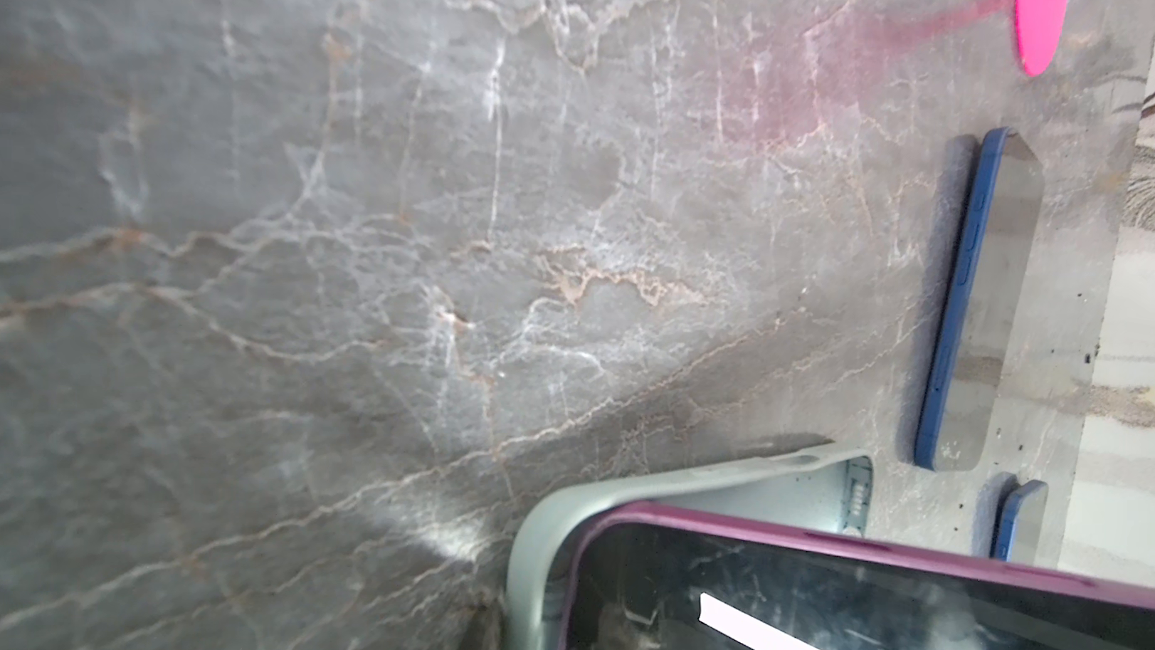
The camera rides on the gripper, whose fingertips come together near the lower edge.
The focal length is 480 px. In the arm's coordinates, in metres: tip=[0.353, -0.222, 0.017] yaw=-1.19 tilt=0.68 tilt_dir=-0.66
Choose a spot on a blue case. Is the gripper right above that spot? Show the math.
Blue case: pixel (993, 148)
Where the gripper would land: (547, 627)
Offset right in the image ≈ 0.232 m
Offset up in the image ≈ 0.117 m
Image right, in the arm's axes = (cos(yaw), sin(yaw)) = (cos(-1.19), sin(-1.19)) = (0.372, -0.928)
Image up, in the arm's axes = (-sin(yaw), cos(yaw)) = (0.928, 0.372)
Move = offset right * image right + offset up * image up = 0.232 * (0.372, -0.928) + 0.117 * (0.928, 0.372) = (0.195, -0.172) m
Target = tip + move = (0.353, -0.222) + (0.195, -0.172) = (0.548, -0.394) m
Distance to move = sqrt(0.195^2 + (-0.172)^2) = 0.260 m
Lined up (within 0.02 m)? 0.260 >= 0.02, so no
